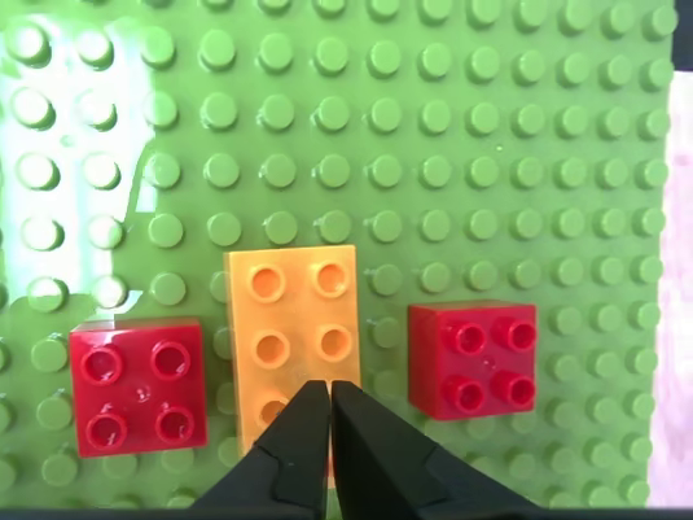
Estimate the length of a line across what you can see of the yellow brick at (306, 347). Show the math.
Actual size ≈ 3.0 cm
Edges: (233, 353), (357, 343)
Size in the image = √((357 − 233)² + (353 − 343)²) = 124 px
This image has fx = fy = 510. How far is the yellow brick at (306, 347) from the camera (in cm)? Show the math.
Distance from the camera = focal length × actual size ÷ size in the image = 510 × 3.0 ÷ 124 = 12.3 cm
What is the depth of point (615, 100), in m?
0.167
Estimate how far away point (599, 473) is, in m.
0.183
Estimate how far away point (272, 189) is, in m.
0.149
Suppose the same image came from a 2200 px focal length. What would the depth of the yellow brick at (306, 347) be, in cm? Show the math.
Distance from the camera = focal length × actual size ÷ size in the image = 2200 × 3.0 ÷ 124 = 53.2 cm
